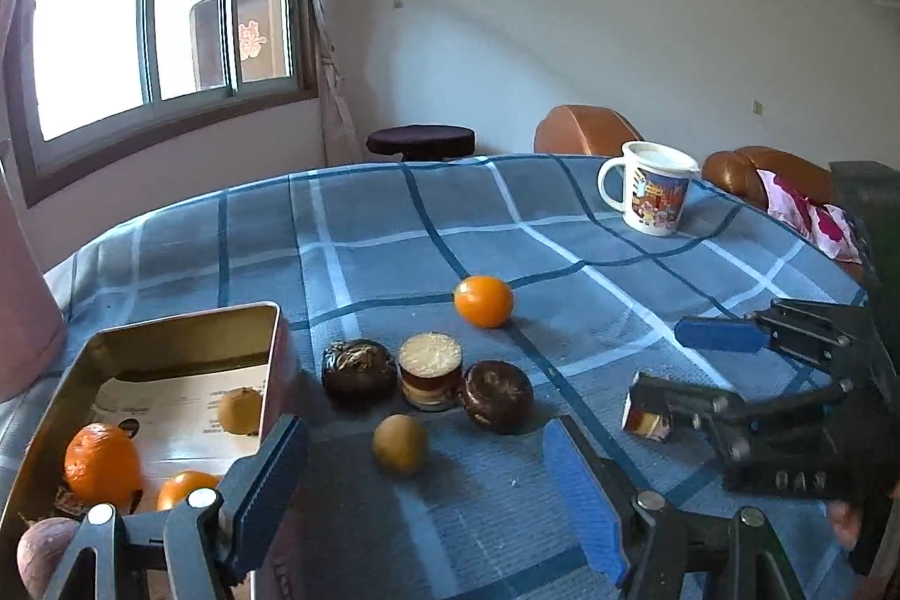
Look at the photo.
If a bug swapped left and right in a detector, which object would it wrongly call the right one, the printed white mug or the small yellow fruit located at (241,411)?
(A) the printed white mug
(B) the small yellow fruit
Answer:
(B) the small yellow fruit
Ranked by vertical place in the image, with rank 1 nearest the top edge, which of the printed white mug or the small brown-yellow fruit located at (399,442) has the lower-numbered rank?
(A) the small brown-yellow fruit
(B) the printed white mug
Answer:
(B) the printed white mug
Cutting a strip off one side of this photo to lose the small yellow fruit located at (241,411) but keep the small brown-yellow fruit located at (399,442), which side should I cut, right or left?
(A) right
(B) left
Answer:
(B) left
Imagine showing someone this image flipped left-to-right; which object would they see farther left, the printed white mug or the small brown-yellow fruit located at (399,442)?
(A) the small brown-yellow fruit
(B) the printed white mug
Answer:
(B) the printed white mug
